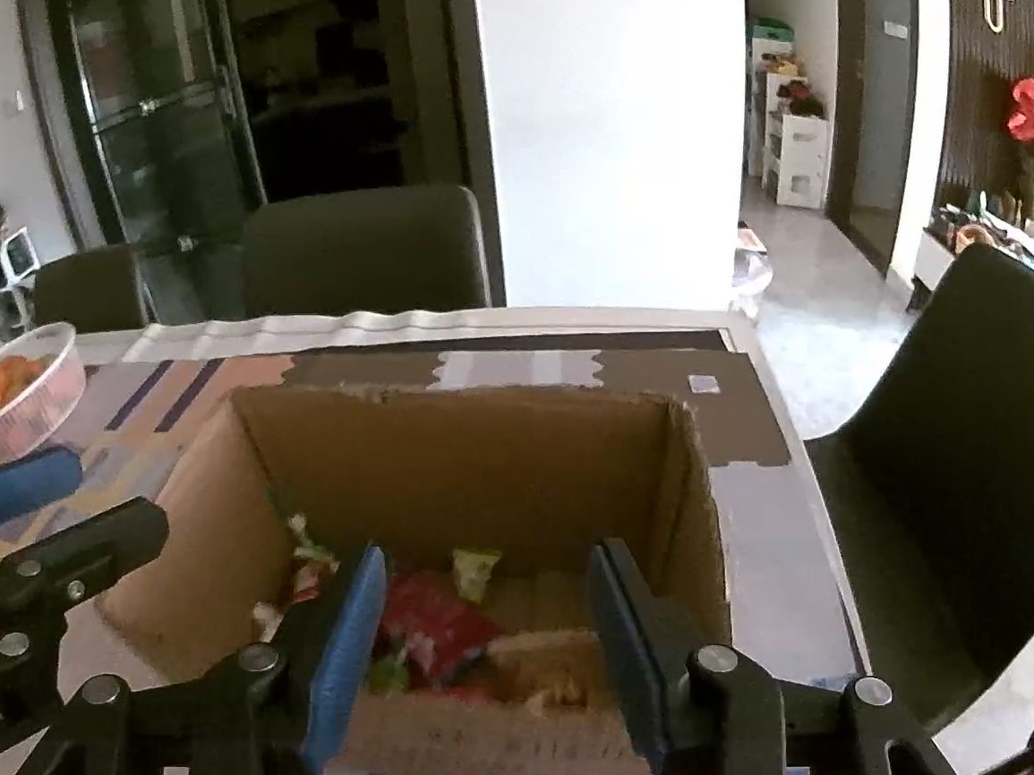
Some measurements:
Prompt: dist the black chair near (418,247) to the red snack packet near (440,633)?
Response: 54.2 cm.

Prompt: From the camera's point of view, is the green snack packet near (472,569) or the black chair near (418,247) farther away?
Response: The black chair.

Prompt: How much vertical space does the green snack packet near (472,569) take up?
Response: 3.4 cm.

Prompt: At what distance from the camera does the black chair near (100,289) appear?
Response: 75.6 cm.

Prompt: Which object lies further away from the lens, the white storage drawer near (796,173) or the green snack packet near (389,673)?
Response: The white storage drawer.

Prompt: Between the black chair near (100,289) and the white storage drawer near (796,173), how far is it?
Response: 344.9 cm.

